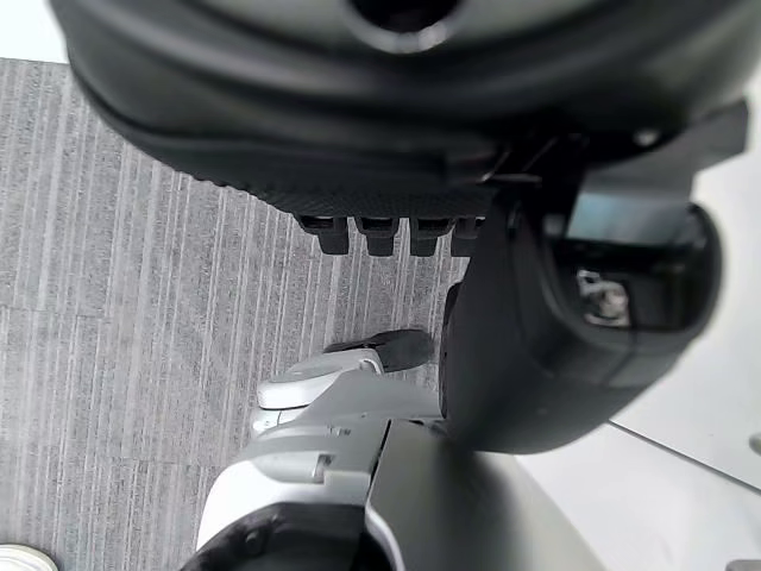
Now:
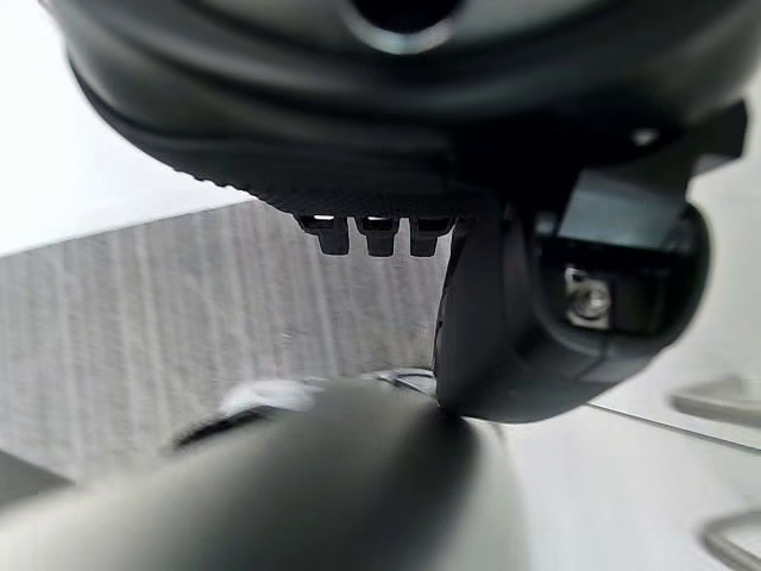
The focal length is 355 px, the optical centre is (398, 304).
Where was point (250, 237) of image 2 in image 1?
hidden
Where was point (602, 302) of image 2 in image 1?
moved
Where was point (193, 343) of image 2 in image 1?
[185, 225]
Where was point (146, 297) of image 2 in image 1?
[146, 159]
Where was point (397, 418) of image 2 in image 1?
hidden
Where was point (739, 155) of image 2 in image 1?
on the gripper
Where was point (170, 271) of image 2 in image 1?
hidden
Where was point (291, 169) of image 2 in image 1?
on the gripper
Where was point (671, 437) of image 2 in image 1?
[673, 460]
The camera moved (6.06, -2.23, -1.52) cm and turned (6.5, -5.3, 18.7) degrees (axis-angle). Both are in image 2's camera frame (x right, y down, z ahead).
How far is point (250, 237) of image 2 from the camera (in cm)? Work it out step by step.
In image 1: hidden, so can't triangulate
Estimated depth: about 66.8 cm
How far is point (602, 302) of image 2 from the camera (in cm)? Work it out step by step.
In image 1: it moved, so can't triangulate
Estimated depth: about 4.9 cm
